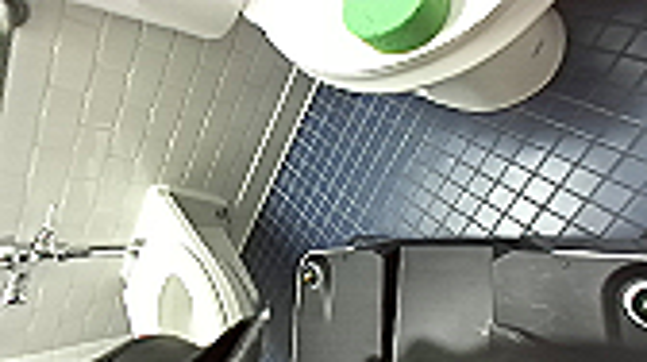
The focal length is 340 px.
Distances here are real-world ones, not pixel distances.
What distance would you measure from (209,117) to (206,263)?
0.46 metres

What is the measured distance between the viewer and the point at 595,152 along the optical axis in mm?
641

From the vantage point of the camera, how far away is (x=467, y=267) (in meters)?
0.57

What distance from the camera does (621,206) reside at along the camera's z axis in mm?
605

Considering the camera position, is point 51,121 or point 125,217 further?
point 125,217

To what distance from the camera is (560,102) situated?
2.264 feet

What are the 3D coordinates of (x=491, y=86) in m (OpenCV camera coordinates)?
(0.344, -0.190, 0.652)

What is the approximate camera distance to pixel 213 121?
1.05m

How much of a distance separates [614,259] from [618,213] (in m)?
0.26

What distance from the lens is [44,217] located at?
0.88 m

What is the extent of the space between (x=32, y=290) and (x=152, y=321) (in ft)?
1.35

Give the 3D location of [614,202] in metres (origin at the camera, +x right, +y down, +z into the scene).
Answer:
(0.552, 0.033, 0.614)

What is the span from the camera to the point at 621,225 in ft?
1.98

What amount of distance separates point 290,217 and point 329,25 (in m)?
0.81

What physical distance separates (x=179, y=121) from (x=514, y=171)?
34.91 inches

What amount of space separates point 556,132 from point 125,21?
983 mm

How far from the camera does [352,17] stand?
41.7 cm

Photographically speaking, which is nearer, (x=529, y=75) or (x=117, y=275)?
(x=529, y=75)

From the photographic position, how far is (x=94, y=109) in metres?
0.84

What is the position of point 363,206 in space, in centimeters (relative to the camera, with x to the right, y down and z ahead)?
(15.1, 6.7, 102.1)
